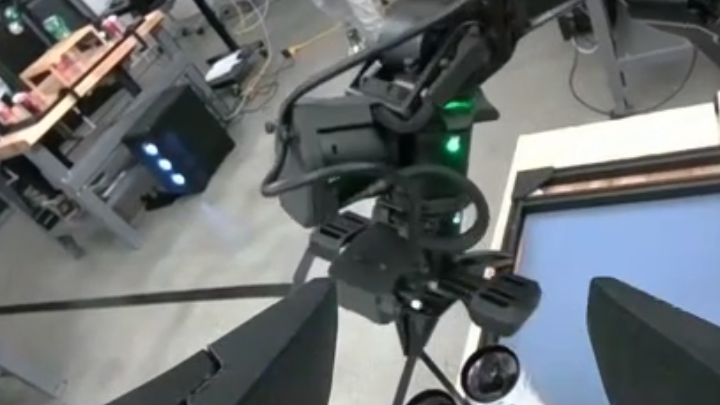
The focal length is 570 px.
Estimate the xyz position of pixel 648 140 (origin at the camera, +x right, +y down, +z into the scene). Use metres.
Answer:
(0.447, -0.096, 0.850)

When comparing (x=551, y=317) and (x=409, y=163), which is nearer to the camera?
(x=409, y=163)

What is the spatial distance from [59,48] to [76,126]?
455mm

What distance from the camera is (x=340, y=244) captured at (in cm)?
40.8

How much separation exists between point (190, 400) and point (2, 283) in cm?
491.2

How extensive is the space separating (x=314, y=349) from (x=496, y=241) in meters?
0.79

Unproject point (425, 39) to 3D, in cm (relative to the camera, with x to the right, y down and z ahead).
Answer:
(4.5, -10.9, 38.3)

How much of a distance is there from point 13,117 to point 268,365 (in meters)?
3.68

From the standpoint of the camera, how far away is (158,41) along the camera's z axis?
12.977 ft

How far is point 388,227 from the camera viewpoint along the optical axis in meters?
0.40

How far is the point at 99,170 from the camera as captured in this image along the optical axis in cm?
343.2

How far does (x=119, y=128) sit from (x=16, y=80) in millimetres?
568

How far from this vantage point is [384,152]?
0.38m

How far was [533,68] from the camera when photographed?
288.9cm

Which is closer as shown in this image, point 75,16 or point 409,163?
point 409,163

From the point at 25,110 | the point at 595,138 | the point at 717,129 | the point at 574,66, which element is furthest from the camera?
the point at 25,110

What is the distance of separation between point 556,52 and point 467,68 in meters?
2.80

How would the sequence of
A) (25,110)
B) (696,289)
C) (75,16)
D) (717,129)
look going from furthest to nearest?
1. (75,16)
2. (25,110)
3. (717,129)
4. (696,289)

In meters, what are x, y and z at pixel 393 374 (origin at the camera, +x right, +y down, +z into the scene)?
(0.112, 0.552, 1.838)

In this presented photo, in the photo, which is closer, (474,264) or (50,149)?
(474,264)

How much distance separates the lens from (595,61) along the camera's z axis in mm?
2662

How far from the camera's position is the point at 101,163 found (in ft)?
11.09

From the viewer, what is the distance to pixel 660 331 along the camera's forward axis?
0.08 meters
